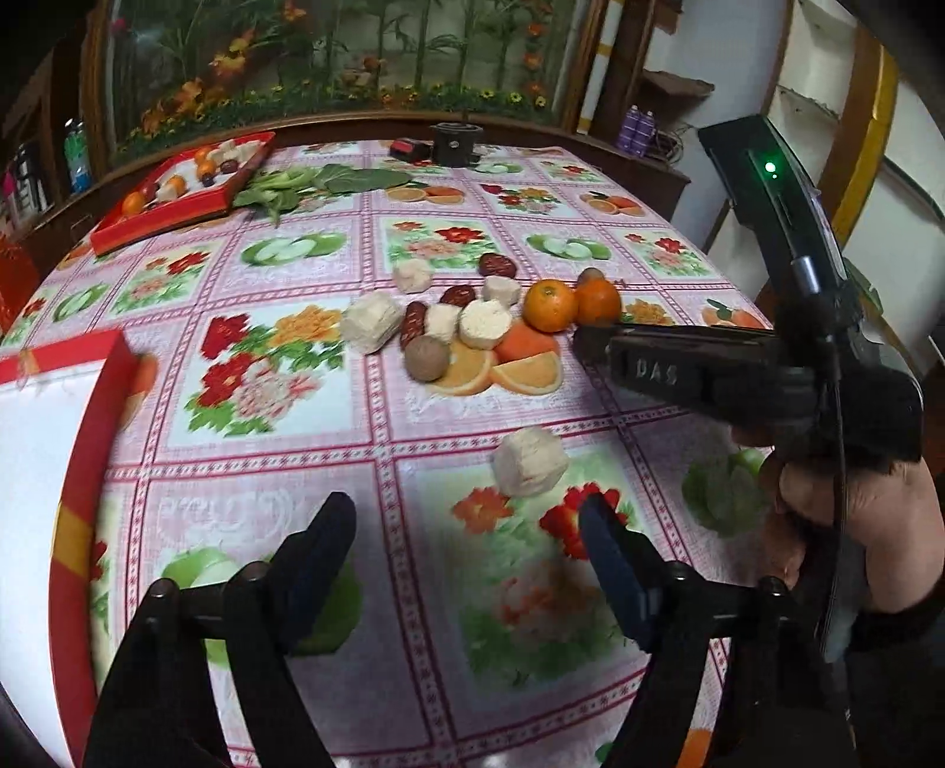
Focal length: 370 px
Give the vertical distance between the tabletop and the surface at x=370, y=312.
2.0 centimetres
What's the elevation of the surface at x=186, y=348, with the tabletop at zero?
0.0 centimetres
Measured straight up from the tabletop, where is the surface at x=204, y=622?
3.4 centimetres
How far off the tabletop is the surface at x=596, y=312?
1.6 centimetres
